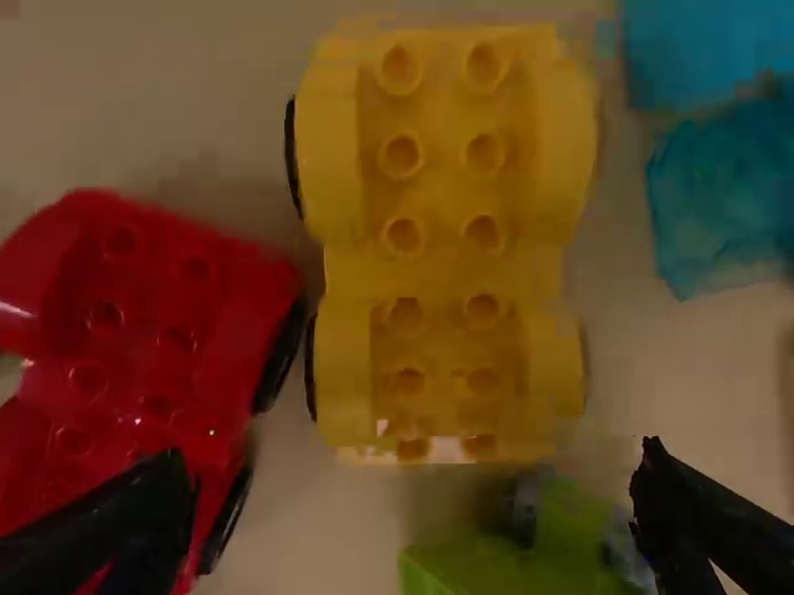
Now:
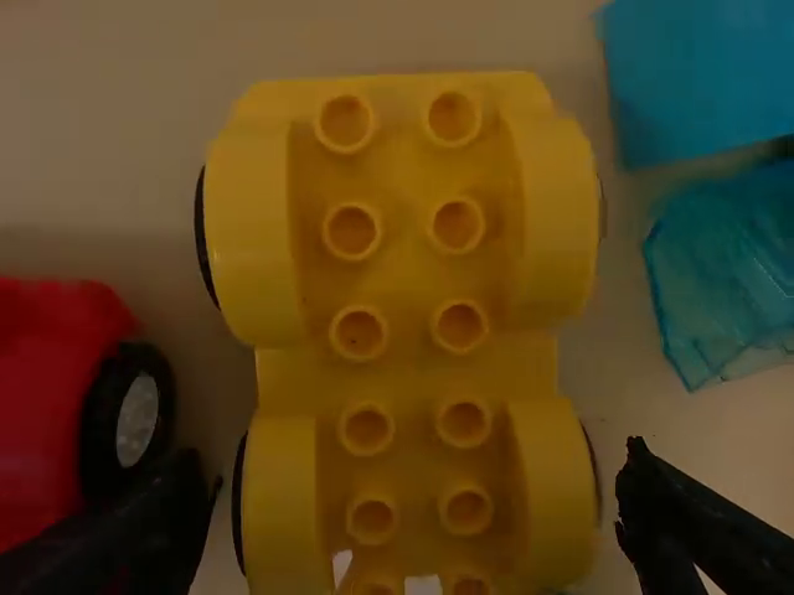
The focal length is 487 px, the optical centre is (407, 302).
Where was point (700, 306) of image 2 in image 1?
[689, 228]
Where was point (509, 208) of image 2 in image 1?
[530, 141]
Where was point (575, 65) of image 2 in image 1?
[594, 21]
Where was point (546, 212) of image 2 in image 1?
[557, 143]
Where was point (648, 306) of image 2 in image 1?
[648, 229]
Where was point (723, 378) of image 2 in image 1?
[711, 290]
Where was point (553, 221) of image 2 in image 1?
[563, 149]
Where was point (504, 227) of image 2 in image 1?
[526, 155]
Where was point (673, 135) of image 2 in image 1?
[672, 82]
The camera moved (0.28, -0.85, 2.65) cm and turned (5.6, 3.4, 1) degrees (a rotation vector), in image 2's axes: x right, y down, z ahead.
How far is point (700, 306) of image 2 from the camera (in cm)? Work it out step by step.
Match in image 1: (689, 228)
Lens distortion: small
With the camera's turn undone = (689, 228) rotated by (-5.6, -3.4, -1) degrees = (648, 273)
Shift in x = 648 - 700 = -52 px
Pixels from centre = 648 - 407 = 241 px
Depth = (focal length × move right - pixels from centre × move ahead) / shift = (487 × 0.28 - 241 × 2.65) / (-52) = (136.36 - 638.65) / (-52) = -502.29 / (-52) = 9.7 cm
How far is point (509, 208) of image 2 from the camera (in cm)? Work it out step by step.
Match in image 1: (530, 141)
Lens distortion: small
With the camera's turn undone = (530, 141) rotated by (-5.6, -3.4, -1) degrees = (495, 192)
Shift in y = 192 - 208 = -16 px
Pixels from centre = 192 - 302 = -110 px
Depth = (focal length × move down - pixels from centre × move ahead) / shift = (487 × (-0.85) - (-110) × 2.65) / (-16) = (-413.95 - (-291.5)) / (-16) = -122.45 / (-16) = 7.7 cm
